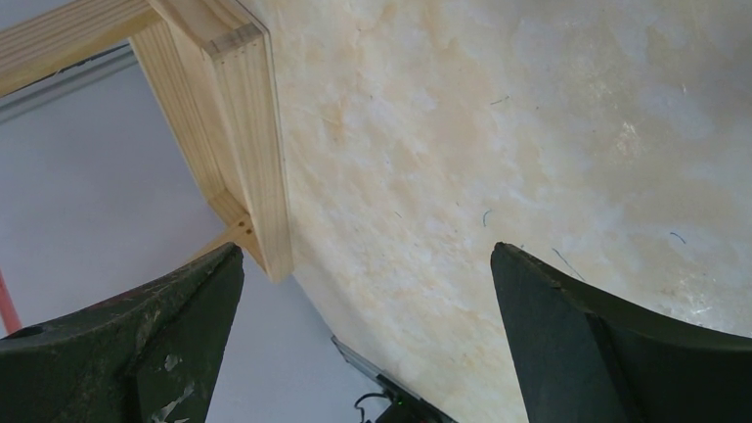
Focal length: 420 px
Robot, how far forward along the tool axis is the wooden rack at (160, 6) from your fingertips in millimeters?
~248 mm
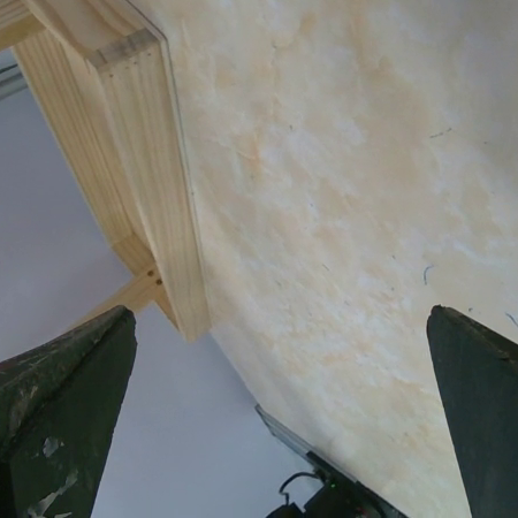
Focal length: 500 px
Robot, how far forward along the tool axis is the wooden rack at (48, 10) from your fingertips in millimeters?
~259 mm
